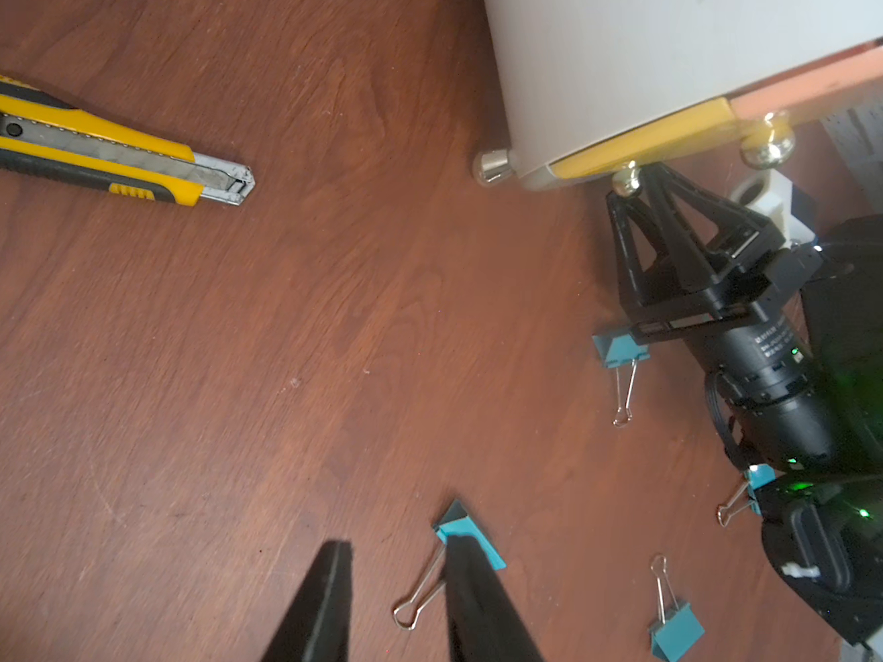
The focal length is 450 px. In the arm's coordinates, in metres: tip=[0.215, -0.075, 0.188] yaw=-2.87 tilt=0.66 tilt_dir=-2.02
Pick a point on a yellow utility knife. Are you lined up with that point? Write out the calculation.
Yellow utility knife: at (25, 131)
Where the gripper would land, going straight down: (258, 393)
Gap right in the image ≈ -0.102 m
Gap up in the image ≈ 0.120 m
Image right, in the arm's axes = (cos(yaw), sin(yaw)) = (cos(-2.87), sin(-2.87)) = (-0.963, -0.268)
Image up, in the arm's axes = (-sin(yaw), cos(yaw)) = (0.268, -0.963)
Move = gap right * image right + gap up * image up = -0.102 * (-0.963, -0.268) + 0.120 * (0.268, -0.963) = (0.130, -0.088) m
New position = tip + move = (0.215, -0.075) + (0.130, -0.088) = (0.345, -0.163) m
Distance to move = sqrt(0.130^2 + (-0.088)^2) = 0.157 m
Lined up (within 0.02 m)? 0.157 >= 0.02, so no
